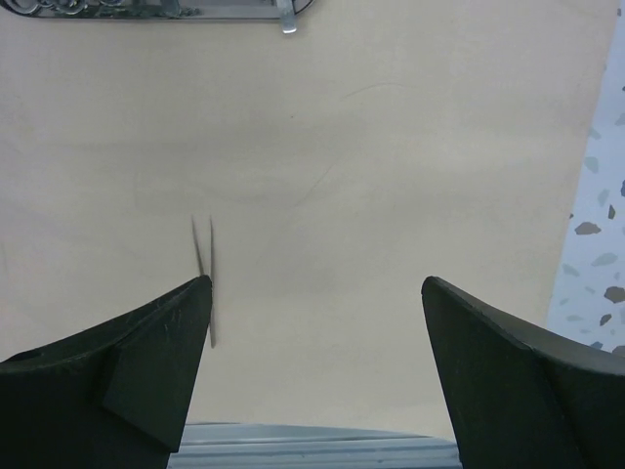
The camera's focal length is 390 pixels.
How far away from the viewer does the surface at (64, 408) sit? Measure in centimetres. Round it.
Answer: 6 cm.
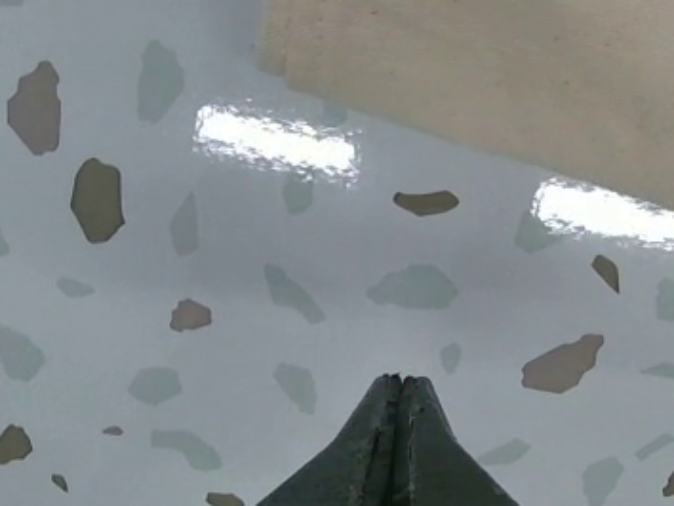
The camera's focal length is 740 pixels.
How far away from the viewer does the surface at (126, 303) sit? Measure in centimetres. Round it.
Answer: 19 cm.
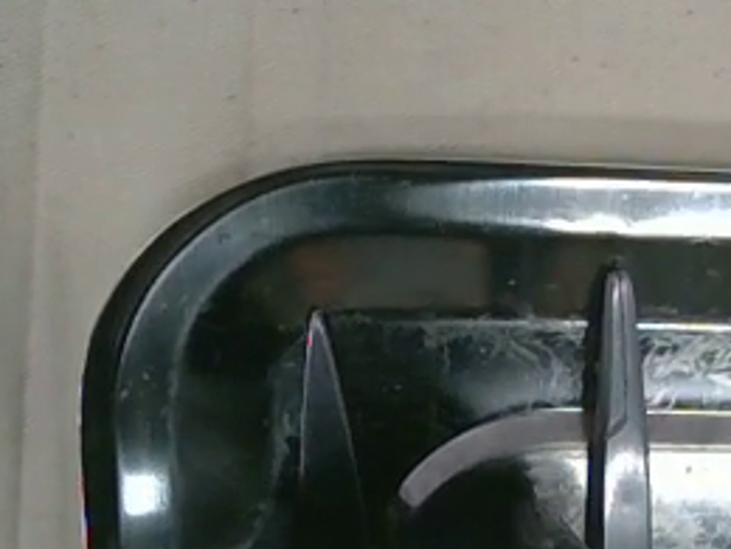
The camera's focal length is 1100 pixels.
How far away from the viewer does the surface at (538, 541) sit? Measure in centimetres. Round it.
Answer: 12 cm.
